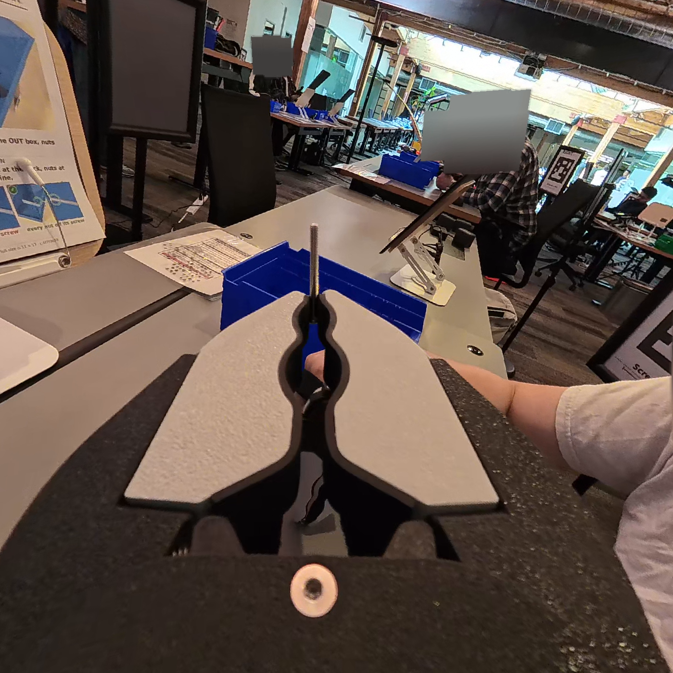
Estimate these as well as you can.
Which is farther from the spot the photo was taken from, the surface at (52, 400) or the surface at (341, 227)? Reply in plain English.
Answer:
Measured from the camera, the farther of the surface at (52, 400) and the surface at (341, 227) is the surface at (341, 227).
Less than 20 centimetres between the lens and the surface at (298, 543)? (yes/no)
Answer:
no
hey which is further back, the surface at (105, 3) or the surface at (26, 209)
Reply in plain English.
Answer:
Comparing the surface at (105, 3) with the surface at (26, 209), the object at greater depth is the surface at (105, 3).
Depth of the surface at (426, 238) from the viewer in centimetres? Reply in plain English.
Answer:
The range from the camera to the surface at (426, 238) is 160.5 centimetres.
